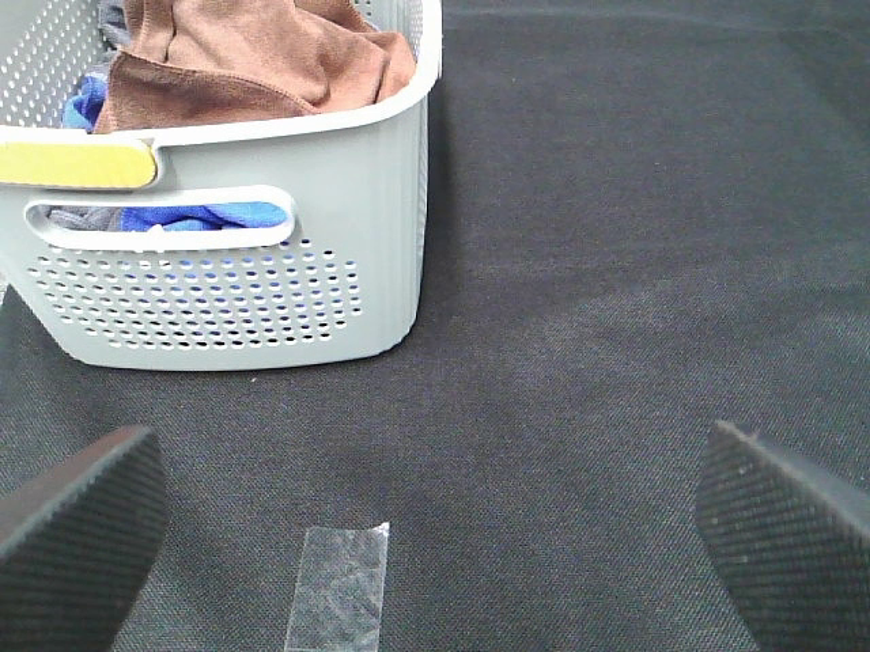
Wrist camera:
Question: Sideways adjustment for the grey perforated basket at (244, 270)?
A) left by 9.3 centimeters
B) right by 9.3 centimeters
Answer: A)

Question: how far in front of the tool tip is the grey perforated basket at (244, 270), along the approach
A) 22.7 centimeters
B) 40.0 centimeters
C) 70.6 centimeters
D) 124.5 centimeters
Answer: A)

